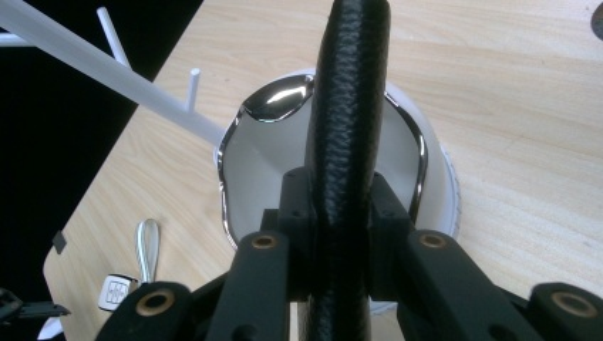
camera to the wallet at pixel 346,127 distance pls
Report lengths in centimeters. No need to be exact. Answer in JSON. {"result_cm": 8}
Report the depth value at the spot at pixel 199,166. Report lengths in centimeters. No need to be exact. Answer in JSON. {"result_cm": 38}
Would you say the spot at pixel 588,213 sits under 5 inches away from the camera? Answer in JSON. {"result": false}
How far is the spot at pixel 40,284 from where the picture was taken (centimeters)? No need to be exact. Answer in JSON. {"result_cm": 57}
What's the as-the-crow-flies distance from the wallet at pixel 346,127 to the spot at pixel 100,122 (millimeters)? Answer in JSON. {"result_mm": 690}
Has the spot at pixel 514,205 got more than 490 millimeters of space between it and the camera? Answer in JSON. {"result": false}
